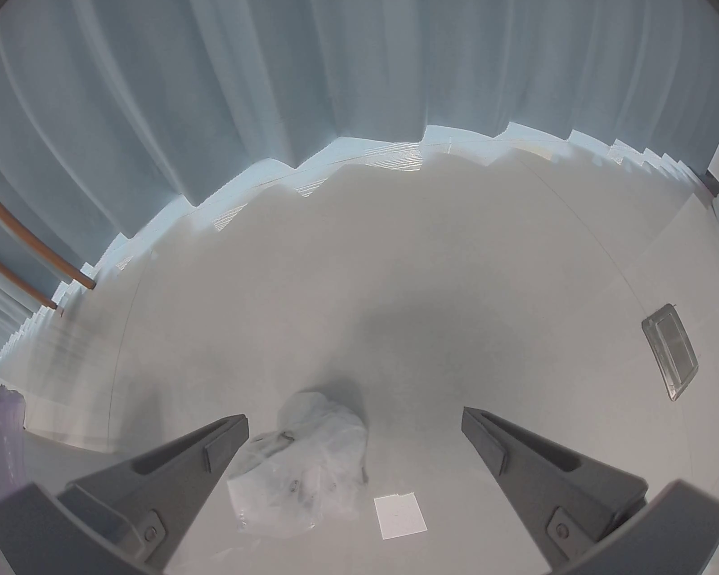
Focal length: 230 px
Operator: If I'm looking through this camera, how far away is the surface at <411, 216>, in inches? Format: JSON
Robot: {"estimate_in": 12.8}
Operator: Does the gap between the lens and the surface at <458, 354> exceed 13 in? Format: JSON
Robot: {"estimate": false}
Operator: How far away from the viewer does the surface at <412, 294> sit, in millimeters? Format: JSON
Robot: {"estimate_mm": 255}
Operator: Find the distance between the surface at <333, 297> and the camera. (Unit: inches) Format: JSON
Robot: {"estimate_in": 10.5}
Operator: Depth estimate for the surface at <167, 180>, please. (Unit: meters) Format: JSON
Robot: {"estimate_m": 0.408}
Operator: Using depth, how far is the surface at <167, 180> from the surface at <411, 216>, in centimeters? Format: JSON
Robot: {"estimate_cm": 52.7}
